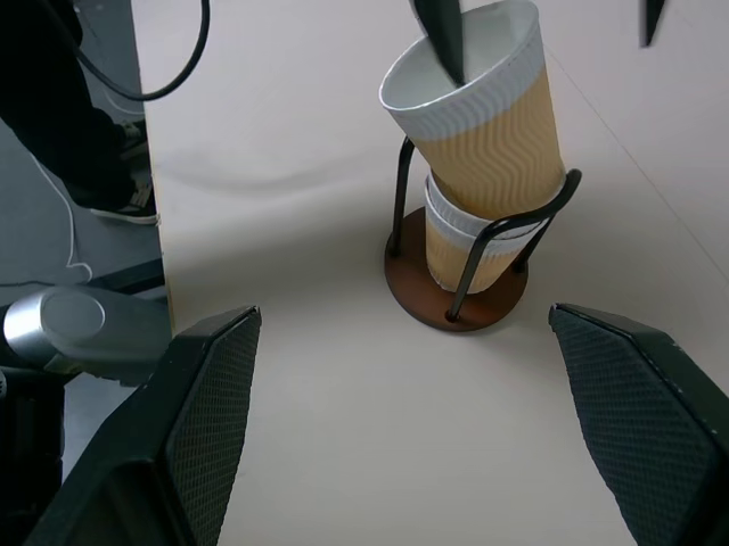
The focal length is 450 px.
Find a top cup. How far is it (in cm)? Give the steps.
Pixel: (484, 133)
Opposite edges: (401, 126), (550, 101)
Size in the image = √((550 − 401)² + (126 − 101)²) = 151 px
Real size ≈ 6.5 cm
Distance = focal length × real size / size in the image = 450 × 6.5 / 151 = 19.4 cm
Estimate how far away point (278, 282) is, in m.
0.337
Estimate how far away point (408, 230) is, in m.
0.346
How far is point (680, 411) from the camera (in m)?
0.063
